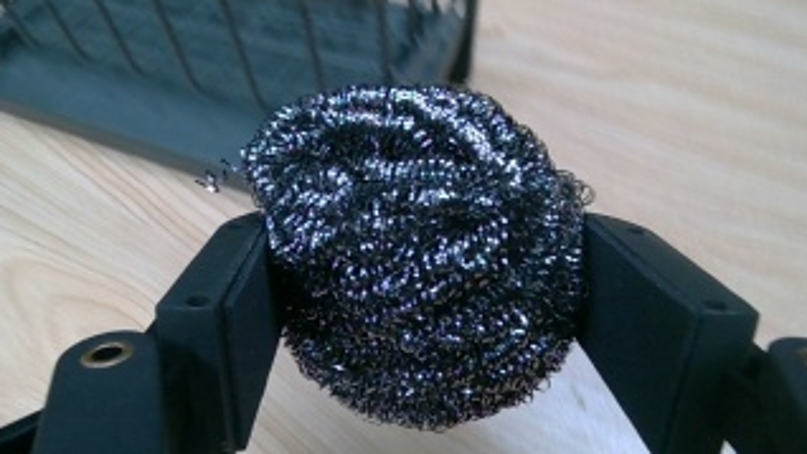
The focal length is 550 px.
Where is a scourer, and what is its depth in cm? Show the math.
Position in the image: (419, 204)
Edges: (395, 90), (471, 418)
Size in pixels = √((471 − 395)² + (418 − 90)²) = 337 px
Real size ≈ 5.7 cm
Distance = focal length × real size / size in pixels = 550 × 5.7 / 337 = 9.3 cm
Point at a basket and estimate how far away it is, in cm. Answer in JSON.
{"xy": [133, 36], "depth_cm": 24.8}
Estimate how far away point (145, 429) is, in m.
0.055
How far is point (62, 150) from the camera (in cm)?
25.1
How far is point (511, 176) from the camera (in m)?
0.089
